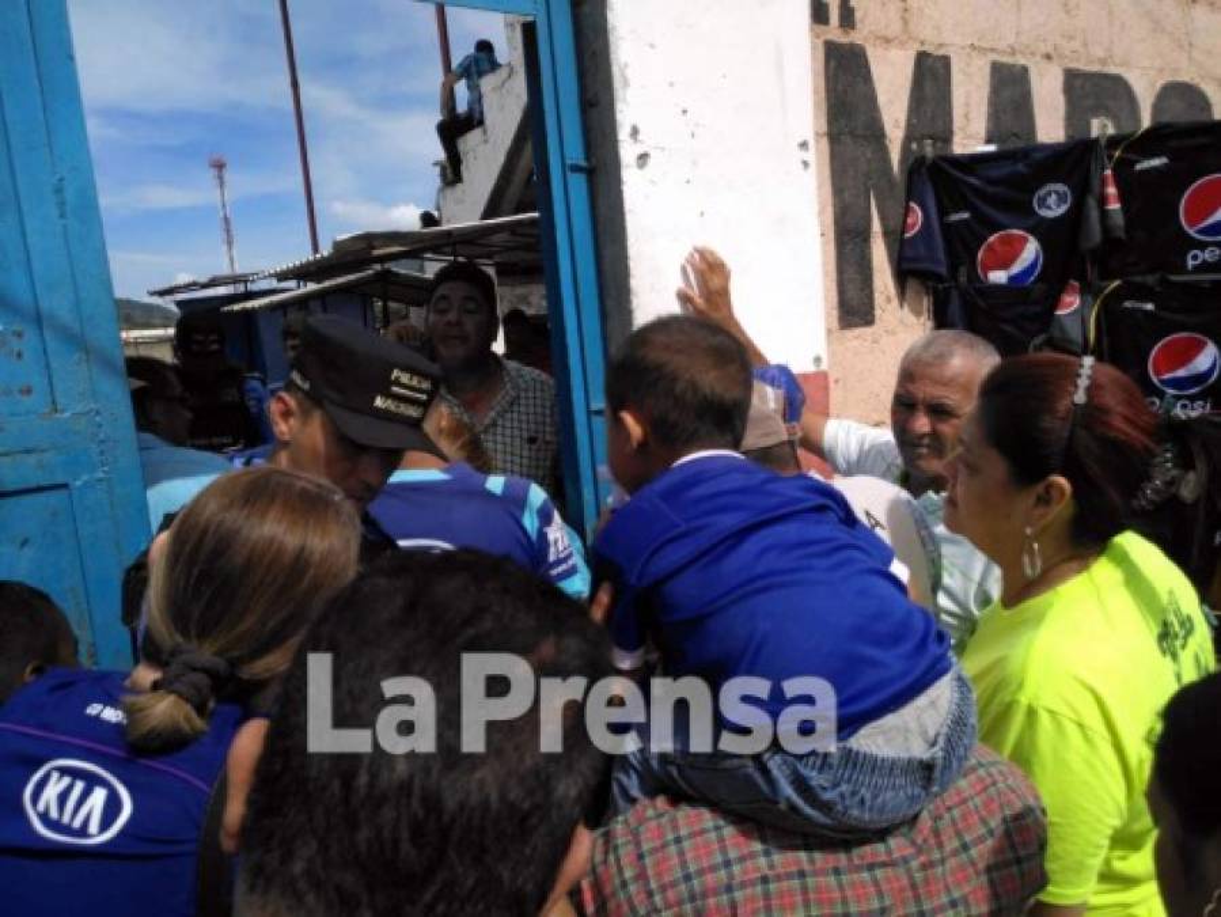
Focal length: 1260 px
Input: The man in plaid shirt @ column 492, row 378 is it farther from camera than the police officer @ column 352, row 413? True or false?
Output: true
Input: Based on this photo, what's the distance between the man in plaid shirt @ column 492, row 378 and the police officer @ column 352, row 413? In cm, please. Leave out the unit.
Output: 114.8
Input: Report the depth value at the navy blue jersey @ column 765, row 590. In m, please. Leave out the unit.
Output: 1.430
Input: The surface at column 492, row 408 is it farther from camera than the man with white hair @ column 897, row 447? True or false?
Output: true
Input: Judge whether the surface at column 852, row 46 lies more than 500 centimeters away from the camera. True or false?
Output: false
